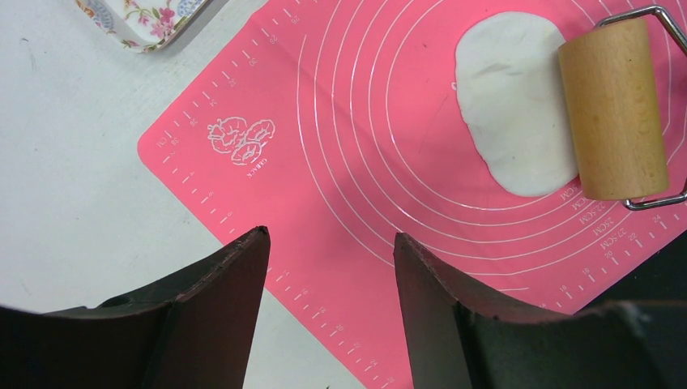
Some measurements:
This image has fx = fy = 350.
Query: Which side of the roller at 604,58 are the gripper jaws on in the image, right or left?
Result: Left.
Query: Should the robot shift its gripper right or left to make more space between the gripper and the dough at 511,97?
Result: Left.
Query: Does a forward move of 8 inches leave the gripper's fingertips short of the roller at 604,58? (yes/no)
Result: No.
